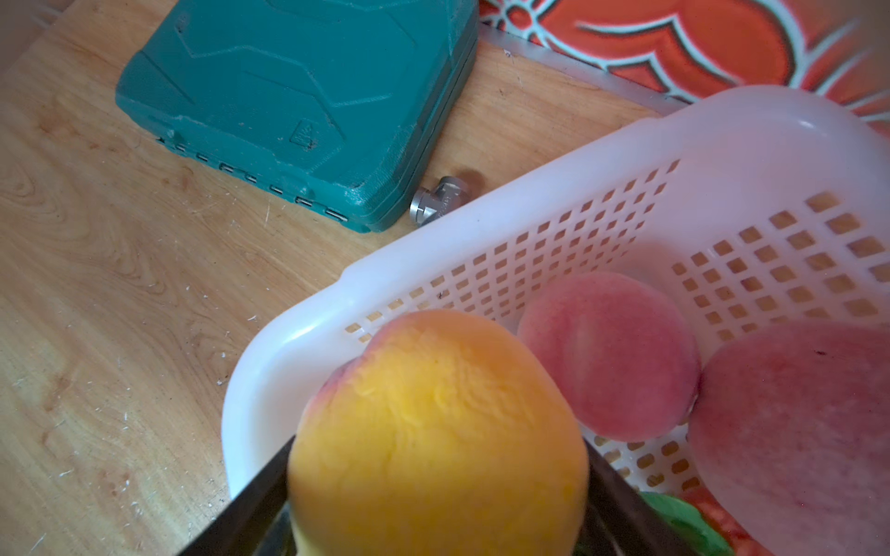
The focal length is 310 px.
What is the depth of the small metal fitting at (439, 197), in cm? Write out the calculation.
Real size ~ 4.8 cm
Edges: (409, 212), (467, 184)
Size in pixels = sqrt((467 - 409)**2 + (212 - 184)**2) = 64 px
Depth = focal length * real size / size in pixels = 310 * 4.8 / 64 = 23.2 cm
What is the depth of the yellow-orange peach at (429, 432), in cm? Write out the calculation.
Real size ~ 6.5 cm
Edges: (297, 432), (578, 432)
Size in pixels = 578 - 297 = 281 px
Depth = focal length * real size / size in pixels = 310 * 6.5 / 281 = 7.2 cm
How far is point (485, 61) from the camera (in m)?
0.28
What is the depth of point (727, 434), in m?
0.11
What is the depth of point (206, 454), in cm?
22.0
